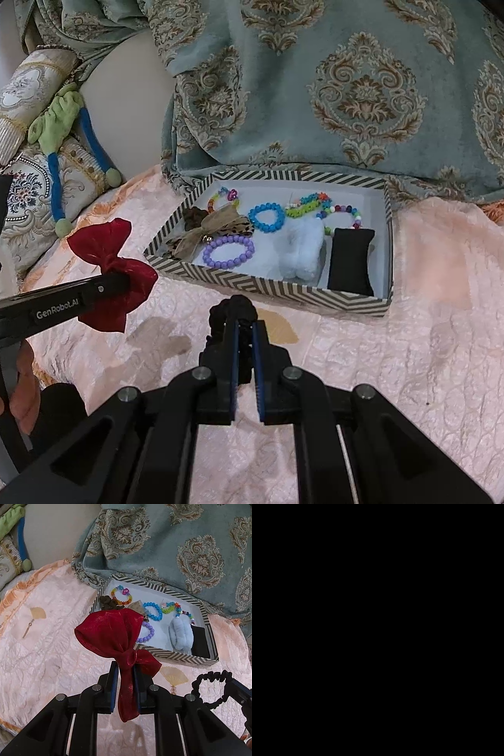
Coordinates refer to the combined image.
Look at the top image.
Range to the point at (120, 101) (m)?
Roughly 0.552 m from the viewpoint.
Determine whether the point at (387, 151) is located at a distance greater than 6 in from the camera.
yep
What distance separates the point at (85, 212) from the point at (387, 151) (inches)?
About 33.8 in apart.
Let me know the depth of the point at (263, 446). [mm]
150 mm or so.
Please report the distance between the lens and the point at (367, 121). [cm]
The point at (367, 121) sits about 33.0 cm away.
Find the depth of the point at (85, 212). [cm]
Approximately 65.7 cm.
